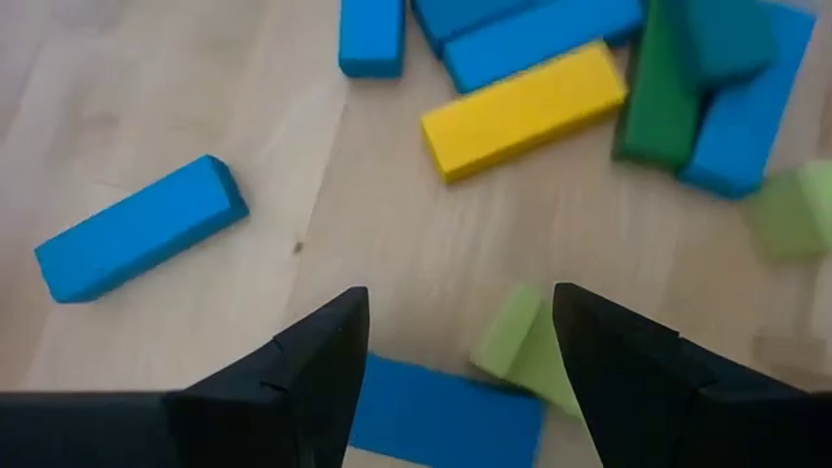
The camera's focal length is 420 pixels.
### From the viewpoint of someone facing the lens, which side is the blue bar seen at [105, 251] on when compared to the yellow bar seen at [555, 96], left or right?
right

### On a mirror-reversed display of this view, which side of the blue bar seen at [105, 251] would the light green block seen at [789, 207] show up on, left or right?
left

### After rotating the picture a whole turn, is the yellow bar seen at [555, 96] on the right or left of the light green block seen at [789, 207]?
left

